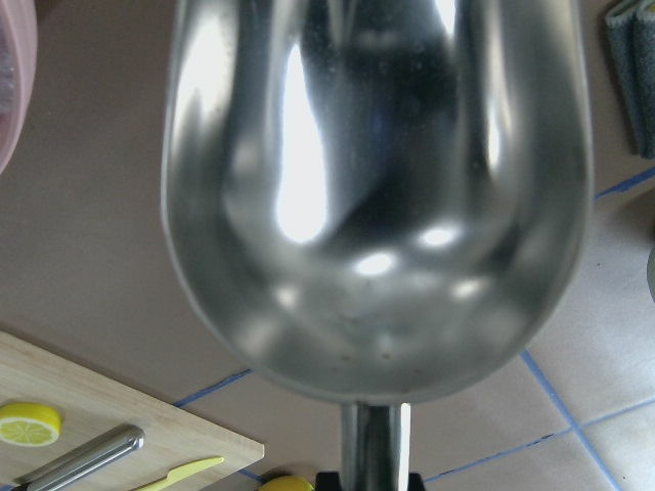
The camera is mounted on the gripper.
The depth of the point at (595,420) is 644 mm.
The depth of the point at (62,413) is 470 mm.
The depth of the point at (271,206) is 110 mm.
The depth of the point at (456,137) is 127 mm.
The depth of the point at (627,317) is 485 mm.
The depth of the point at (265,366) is 104 mm.
